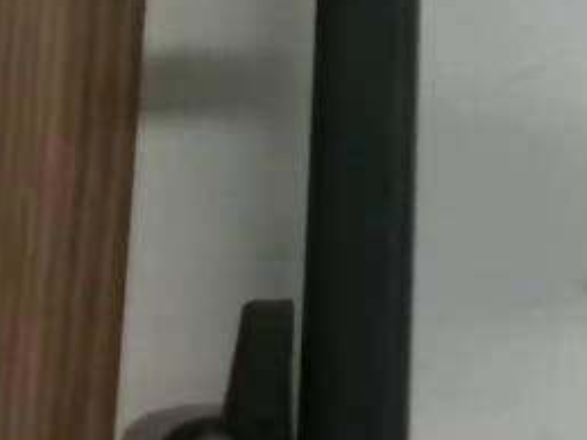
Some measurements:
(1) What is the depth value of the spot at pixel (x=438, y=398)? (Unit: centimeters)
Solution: 25.0 centimeters
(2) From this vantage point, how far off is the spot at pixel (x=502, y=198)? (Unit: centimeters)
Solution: 25.2 centimeters
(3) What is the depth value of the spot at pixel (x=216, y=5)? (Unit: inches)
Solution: 10.5 inches
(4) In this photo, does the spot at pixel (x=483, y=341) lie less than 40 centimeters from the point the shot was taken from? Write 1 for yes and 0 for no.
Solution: 1
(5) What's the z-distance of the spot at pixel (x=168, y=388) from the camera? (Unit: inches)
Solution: 10.1 inches
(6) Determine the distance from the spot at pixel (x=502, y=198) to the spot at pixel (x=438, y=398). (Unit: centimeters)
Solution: 3.8 centimeters
